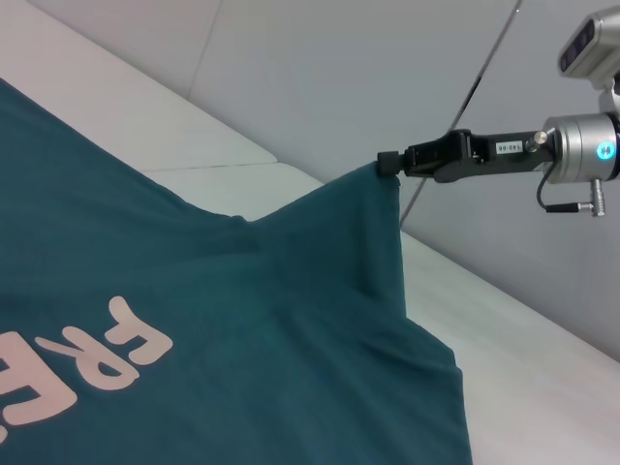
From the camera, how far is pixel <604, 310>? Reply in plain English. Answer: It's about 70.8 cm away.
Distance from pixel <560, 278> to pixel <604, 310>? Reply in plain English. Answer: Close to 6.1 cm.
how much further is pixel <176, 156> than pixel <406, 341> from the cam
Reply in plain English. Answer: Estimated 21.1 cm.
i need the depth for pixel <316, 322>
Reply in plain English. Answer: 43.4 cm, roughly.
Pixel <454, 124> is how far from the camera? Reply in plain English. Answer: Approximately 74.1 cm.
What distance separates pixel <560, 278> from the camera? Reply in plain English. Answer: That's 72.2 cm.
